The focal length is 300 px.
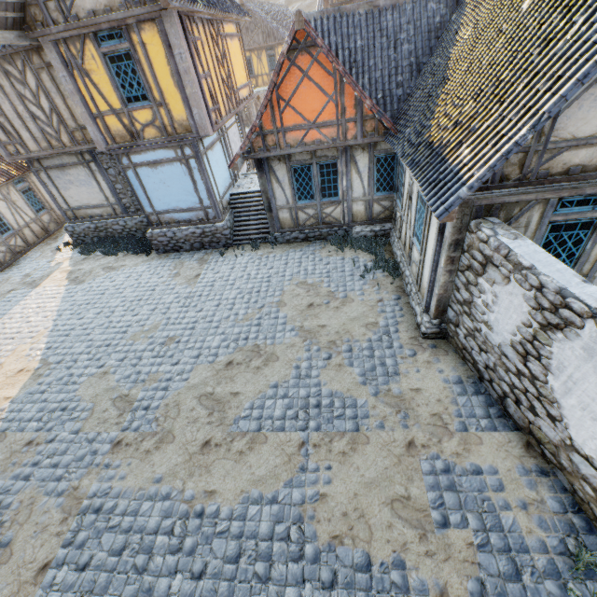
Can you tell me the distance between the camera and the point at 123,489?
567cm

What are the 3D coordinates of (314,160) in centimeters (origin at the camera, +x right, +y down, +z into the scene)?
(53, -449, 975)

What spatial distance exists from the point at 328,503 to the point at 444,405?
2.92m

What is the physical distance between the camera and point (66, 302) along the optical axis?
35.4 feet

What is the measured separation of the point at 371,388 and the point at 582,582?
3.80 meters

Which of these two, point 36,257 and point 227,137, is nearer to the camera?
point 227,137

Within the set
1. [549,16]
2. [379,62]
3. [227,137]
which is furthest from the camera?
[227,137]

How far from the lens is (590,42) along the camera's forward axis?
365cm

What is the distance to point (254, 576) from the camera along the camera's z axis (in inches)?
176

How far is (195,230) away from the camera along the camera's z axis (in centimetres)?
1173

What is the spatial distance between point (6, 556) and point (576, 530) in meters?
9.14

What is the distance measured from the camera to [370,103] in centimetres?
766

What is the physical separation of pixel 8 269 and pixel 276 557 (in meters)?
16.5

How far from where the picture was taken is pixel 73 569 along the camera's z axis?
4.85m

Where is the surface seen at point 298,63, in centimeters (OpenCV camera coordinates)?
(1, -608, 774)

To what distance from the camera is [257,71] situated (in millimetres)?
27109

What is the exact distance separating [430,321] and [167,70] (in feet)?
33.2

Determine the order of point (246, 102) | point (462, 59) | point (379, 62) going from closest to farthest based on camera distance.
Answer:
point (462, 59), point (379, 62), point (246, 102)

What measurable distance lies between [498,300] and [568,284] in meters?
1.18

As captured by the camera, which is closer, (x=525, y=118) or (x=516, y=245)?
(x=525, y=118)

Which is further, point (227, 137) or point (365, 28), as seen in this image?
point (227, 137)

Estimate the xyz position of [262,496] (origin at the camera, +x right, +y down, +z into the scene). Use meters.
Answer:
(-0.63, 3.48, 5.24)

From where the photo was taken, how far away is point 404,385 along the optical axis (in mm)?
6441
